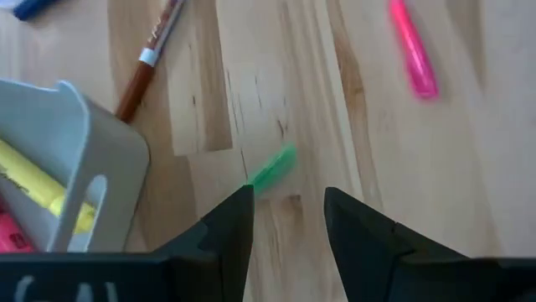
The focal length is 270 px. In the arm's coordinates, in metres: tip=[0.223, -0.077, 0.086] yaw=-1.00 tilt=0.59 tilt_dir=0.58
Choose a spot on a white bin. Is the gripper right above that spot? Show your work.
White bin: pixel (88, 150)
Going straight down, the gripper lands at: (285, 209)
Gap right in the picture ≈ -0.093 m
Gap up in the picture ≈ 0.024 m
Picture right, in the arm's axes = (cos(yaw), sin(yaw)) = (cos(-1.00), sin(-1.00)) = (0.540, -0.841)
Picture up, in the arm's axes = (-sin(yaw), cos(yaw)) = (0.841, 0.540)
Move = gap right * picture right + gap up * picture up = -0.093 * (0.540, -0.841) + 0.024 * (0.841, 0.540) = (-0.030, 0.091) m
New position = tip + move = (0.223, -0.077) + (-0.030, 0.091) = (0.193, 0.014) m
Distance to move = sqrt((-0.030)^2 + 0.091^2) = 0.096 m
Lined up (within 0.02 m)? 0.096 >= 0.02, so no
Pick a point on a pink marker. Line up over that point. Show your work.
Pink marker: pixel (417, 63)
Going straight down, the gripper lands at: (285, 209)
Gap right in the picture ≈ 0.099 m
Gap up in the picture ≈ 0.105 m
Picture right, in the arm's axes = (cos(yaw), sin(yaw)) = (cos(-1.00), sin(-1.00)) = (0.540, -0.841)
Picture up, in the arm's axes = (-sin(yaw), cos(yaw)) = (0.841, 0.540)
Move = gap right * picture right + gap up * picture up = 0.099 * (0.540, -0.841) + 0.105 * (0.841, 0.540) = (0.142, -0.027) m
New position = tip + move = (0.223, -0.077) + (0.142, -0.027) = (0.365, -0.104) m
Distance to move = sqrt(0.142^2 + (-0.027)^2) = 0.145 m
Lined up to begin with (within 0.02 m)? 0.145 >= 0.02, so no
